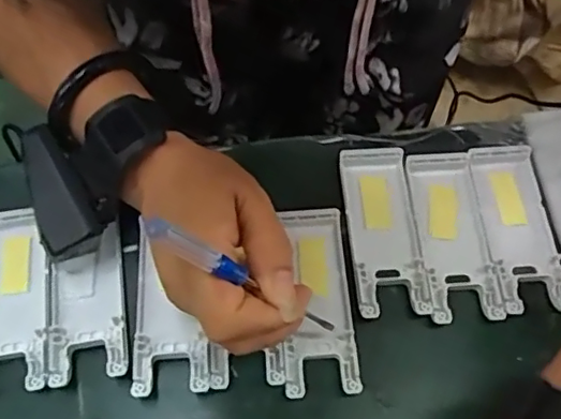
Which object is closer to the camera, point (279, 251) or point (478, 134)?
point (279, 251)

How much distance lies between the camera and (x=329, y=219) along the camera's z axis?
0.36 meters

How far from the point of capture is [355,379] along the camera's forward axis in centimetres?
31.8

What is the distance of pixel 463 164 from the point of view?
38.0 centimetres

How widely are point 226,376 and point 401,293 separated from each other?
4.34 inches

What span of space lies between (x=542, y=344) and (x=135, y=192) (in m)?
0.24

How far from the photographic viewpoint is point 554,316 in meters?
0.34

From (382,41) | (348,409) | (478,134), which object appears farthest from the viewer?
(382,41)

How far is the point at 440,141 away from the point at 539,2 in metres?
0.94

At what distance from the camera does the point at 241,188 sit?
0.981 ft

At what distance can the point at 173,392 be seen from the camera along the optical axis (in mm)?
324

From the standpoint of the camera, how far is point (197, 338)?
1.081 feet

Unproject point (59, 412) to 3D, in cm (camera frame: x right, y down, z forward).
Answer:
(-11.5, 10.5, 32.0)

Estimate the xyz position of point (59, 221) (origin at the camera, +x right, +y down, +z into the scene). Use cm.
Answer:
(-11.6, 0.6, 32.3)

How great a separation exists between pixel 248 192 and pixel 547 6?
1.09 meters

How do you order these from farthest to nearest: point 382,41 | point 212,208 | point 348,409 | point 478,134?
1. point 382,41
2. point 478,134
3. point 348,409
4. point 212,208

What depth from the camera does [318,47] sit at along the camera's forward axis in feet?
1.75

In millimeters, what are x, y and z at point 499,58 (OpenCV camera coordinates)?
(429, -297, 1205)

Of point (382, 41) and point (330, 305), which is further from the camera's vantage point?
point (382, 41)

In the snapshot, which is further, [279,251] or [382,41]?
[382,41]

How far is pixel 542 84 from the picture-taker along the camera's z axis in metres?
1.19

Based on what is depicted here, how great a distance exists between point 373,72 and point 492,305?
30.6cm
